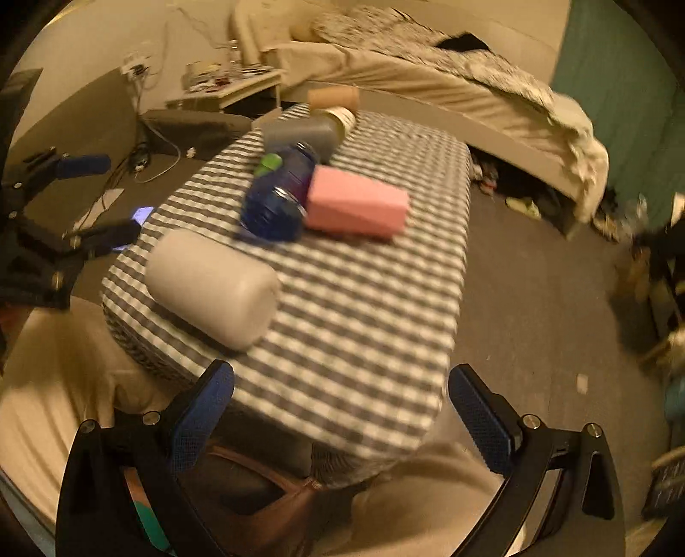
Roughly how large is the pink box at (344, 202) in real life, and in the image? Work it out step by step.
Physical size ≈ 9.6 cm
Opposite edges: (307, 195), (406, 215)
Size in the image = √((406 - 307)² + (215 - 195)²) = 101 px
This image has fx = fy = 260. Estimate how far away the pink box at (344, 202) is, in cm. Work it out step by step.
Distance from the camera = focal length × physical size / size in the image = 260 × 9.6 / 101 = 24.7 cm
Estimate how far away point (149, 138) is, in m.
0.72
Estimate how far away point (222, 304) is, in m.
0.16
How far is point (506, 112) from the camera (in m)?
0.83
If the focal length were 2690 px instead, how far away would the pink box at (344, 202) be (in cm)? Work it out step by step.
Distance from the camera = focal length × physical size / size in the image = 2690 × 9.6 / 101 = 255.7 cm
